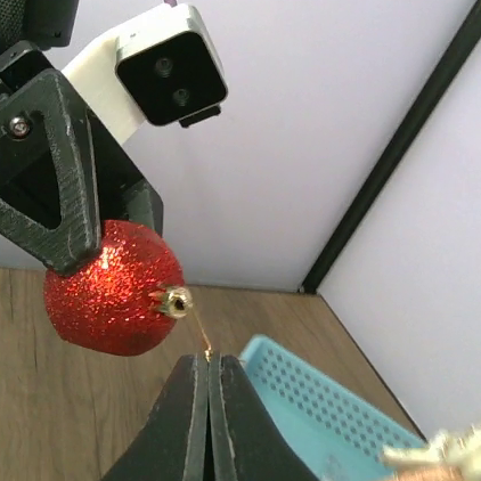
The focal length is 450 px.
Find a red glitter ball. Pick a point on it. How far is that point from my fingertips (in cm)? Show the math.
Where the fingertips would meet: at (206, 380), depth ≈ 9.5 cm
Red glitter ball: at (104, 306), depth ≈ 13.8 cm
Forward = object depth - fingertip depth = 13.8 - 9.5 = 4.3 cm
Right of the fingertips ≈ -3.1 cm
Down from the fingertips ≈ -0.8 cm
Total distance = √(forward² + right² + down²) = √(4.3² + (-3.1)² + (-0.8)²) = 5.4 cm
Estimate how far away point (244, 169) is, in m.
0.79
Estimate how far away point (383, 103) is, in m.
0.80
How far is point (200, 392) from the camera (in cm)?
7.6
